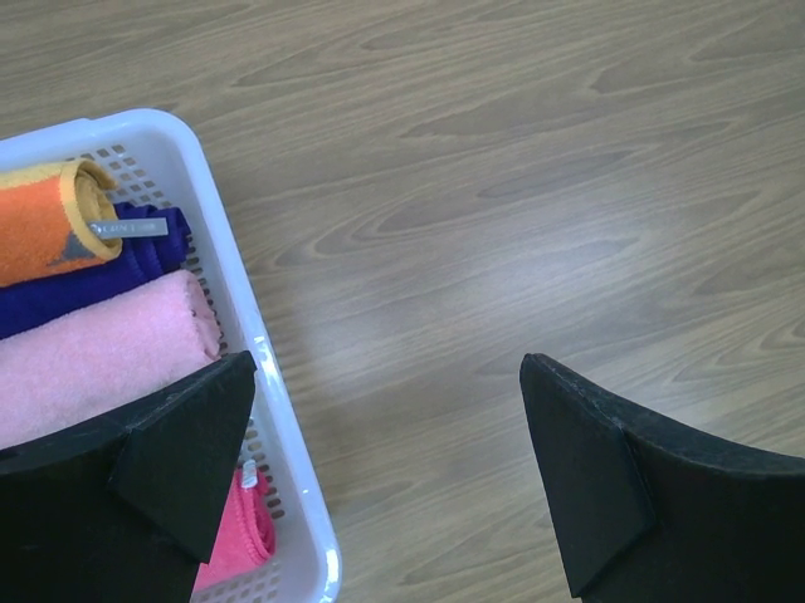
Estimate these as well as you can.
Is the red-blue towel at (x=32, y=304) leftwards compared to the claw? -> Yes
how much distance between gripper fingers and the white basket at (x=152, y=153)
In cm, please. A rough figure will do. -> The gap is 28 cm.
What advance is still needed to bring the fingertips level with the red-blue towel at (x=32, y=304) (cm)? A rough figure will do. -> 13 cm ahead.
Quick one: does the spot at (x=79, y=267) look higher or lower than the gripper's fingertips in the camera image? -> In the camera image, the spot at (x=79, y=267) appears higher than the gripper's fingertips.
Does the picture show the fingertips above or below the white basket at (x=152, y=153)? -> The fingertips appear below the white basket at (x=152, y=153) in the picture.
